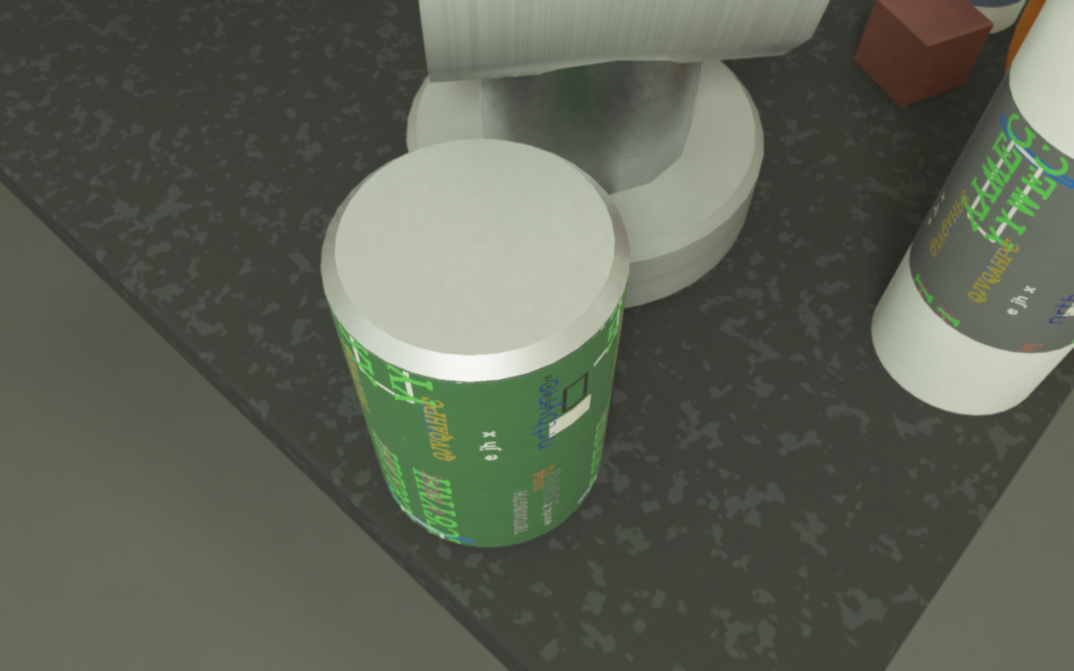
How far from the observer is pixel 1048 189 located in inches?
9.11

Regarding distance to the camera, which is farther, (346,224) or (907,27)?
(907,27)

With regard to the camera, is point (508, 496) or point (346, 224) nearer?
point (346, 224)

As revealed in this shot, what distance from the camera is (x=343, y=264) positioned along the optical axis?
0.208 metres

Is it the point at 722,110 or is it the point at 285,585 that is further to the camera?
the point at 285,585

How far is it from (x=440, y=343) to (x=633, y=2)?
4.39 inches

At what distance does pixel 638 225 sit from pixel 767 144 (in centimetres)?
10.4

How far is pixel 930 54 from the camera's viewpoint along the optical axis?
0.374 meters

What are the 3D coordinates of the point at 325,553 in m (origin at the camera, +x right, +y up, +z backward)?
(-0.276, -0.285, -1.176)

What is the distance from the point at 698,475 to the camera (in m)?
0.299

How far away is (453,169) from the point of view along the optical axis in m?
0.225

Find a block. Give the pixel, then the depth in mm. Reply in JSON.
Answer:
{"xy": [921, 46], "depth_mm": 372}

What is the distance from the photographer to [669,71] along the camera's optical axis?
28.3cm

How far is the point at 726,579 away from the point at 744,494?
30 mm

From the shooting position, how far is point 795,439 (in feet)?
1.006

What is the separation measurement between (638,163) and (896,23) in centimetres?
15.3

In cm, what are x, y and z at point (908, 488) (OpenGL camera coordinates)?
(12.3, -5.1, -29.7)

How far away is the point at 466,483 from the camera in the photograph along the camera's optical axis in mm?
241
